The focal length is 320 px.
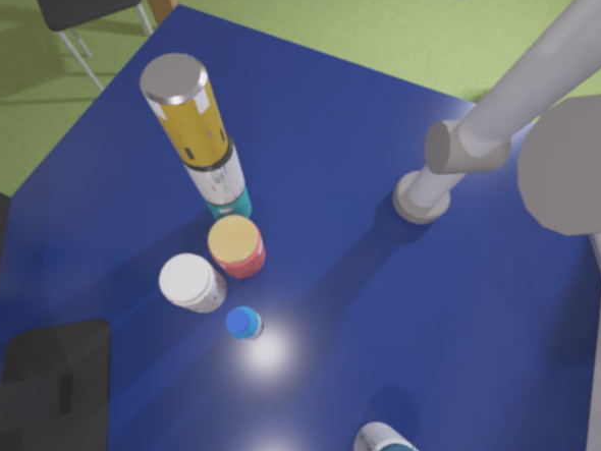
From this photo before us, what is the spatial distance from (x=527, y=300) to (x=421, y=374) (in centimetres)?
24.2

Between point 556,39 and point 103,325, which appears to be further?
point 103,325

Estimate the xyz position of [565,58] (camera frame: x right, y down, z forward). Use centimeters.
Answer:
(22.9, -14.4, 27.7)

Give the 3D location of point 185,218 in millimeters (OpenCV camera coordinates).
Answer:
(-228, -15, 621)

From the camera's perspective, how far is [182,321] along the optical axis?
0.553m

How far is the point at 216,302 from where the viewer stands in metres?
0.529

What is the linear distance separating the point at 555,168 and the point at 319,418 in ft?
1.578

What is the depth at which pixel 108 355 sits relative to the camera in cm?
52.2

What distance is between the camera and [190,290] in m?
0.442

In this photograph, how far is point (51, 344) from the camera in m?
0.523

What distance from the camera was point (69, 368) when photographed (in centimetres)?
51.2

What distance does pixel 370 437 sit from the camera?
0.449 meters

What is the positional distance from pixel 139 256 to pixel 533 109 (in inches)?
24.89

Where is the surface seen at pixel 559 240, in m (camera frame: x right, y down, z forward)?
(0.503, 0.029, 0.627)

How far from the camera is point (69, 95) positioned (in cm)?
182.3

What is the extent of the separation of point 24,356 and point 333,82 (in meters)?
0.811

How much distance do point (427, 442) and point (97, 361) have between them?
54.7 cm

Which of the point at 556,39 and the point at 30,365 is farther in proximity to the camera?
the point at 30,365

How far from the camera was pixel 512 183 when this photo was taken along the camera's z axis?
0.669m

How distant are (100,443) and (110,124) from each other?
61.1cm

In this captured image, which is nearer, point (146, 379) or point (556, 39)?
point (556, 39)
